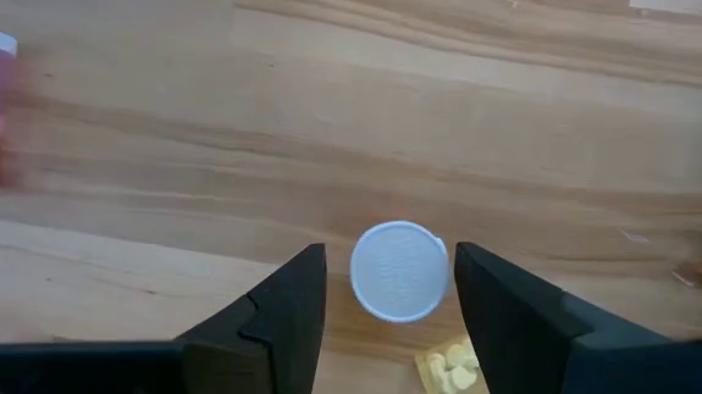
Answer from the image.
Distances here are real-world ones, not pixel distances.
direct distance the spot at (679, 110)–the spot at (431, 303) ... 15.1 cm.
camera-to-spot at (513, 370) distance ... 7.5 cm.
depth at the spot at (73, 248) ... 17.1 cm.
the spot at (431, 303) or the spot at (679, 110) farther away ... The spot at (679, 110).
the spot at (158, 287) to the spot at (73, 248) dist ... 4.0 cm.
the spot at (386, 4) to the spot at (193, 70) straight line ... 9.0 cm.
